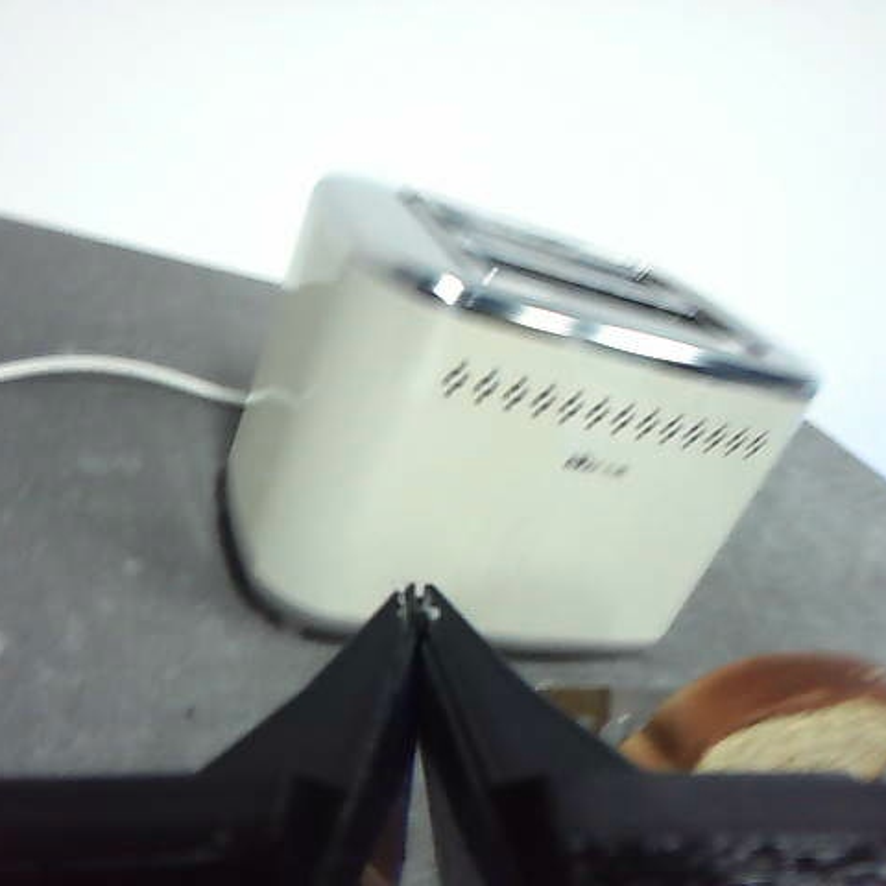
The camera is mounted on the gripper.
sideways move to the toaster (cm): 3.2 right
the toaster observed depth (cm): 33.3
